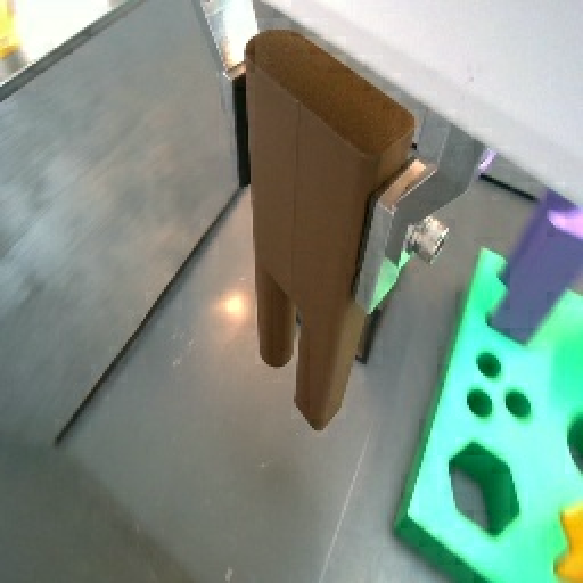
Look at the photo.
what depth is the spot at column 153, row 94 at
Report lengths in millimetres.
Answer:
Its depth is about 419 millimetres.
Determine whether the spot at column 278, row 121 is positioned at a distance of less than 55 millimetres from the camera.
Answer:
No
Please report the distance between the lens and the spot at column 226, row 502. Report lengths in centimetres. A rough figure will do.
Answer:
It's roughly 31 centimetres from the lens.
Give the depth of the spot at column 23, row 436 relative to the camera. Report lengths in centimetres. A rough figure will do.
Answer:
It's about 31 centimetres away.
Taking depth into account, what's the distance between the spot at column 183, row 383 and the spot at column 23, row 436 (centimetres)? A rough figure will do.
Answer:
That's roughly 14 centimetres.
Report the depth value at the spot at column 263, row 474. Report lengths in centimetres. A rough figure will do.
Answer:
Looks like 32 centimetres.
